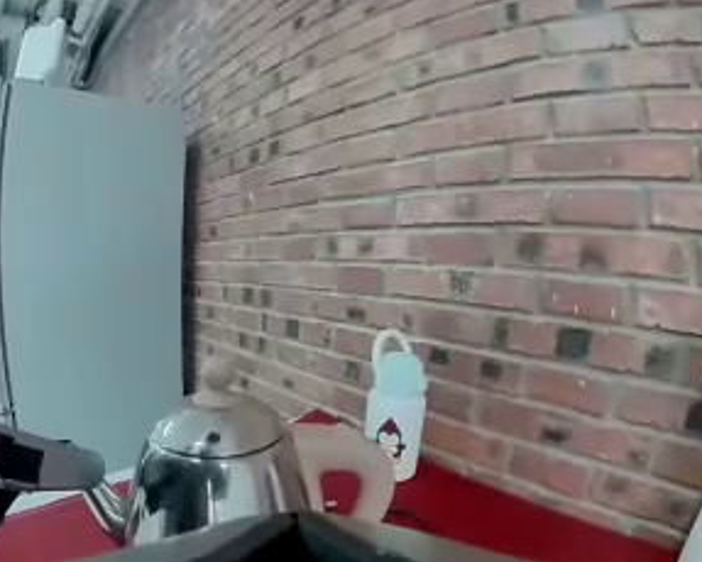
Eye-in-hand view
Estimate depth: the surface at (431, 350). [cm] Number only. 57.3
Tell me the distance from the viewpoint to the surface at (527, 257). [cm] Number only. 48.6
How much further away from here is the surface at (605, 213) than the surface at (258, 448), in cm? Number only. 22.0
